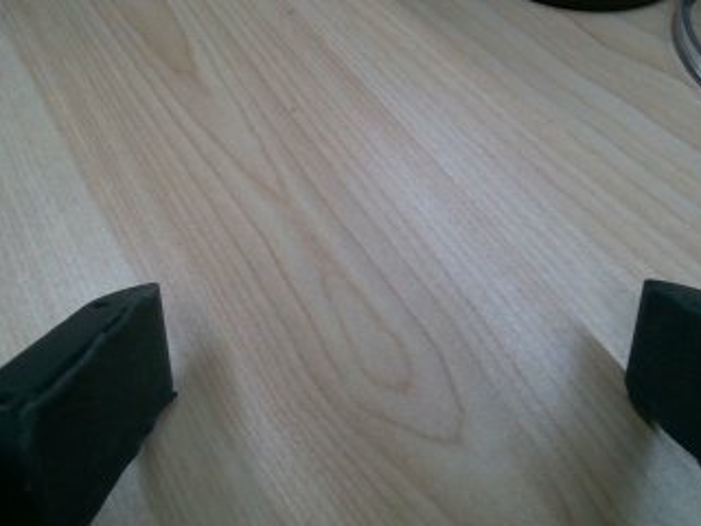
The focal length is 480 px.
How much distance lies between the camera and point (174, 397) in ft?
0.310

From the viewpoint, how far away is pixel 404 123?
0.419ft

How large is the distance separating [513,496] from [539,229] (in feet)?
0.194

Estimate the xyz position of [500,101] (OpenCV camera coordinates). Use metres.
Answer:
(0.042, -0.045, 0.131)

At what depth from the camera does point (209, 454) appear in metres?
0.091

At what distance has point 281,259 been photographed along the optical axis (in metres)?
0.109

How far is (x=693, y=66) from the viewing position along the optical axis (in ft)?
0.442

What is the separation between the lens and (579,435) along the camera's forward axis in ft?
0.300

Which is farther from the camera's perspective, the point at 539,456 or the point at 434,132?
the point at 434,132

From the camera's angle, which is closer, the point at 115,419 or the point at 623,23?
the point at 115,419

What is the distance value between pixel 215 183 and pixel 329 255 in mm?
35

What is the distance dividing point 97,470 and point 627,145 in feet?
0.444

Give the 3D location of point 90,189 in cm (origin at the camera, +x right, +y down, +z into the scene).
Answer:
(-6.5, -1.8, 11.9)

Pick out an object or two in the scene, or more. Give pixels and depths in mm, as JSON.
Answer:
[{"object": "table", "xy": [329, 220], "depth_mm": 114}]

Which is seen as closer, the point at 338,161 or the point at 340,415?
the point at 340,415

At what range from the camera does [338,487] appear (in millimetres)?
88

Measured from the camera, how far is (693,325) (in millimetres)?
69

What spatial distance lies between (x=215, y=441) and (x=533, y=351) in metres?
0.067
